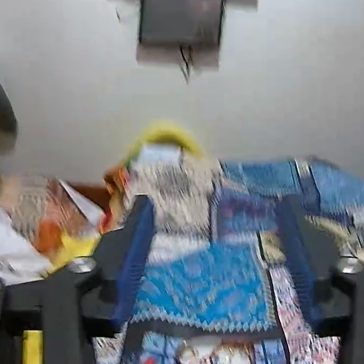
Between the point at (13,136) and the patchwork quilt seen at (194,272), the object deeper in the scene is the point at (13,136).
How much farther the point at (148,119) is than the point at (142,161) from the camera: 0.76 meters.
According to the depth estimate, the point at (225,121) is 1.67 meters from the camera.
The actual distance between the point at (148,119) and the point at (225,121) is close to 0.40 meters.
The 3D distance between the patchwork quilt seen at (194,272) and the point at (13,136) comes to 1.57 meters.
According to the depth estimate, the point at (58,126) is 1.68 meters from the camera.
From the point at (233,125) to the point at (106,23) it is 0.85 meters.
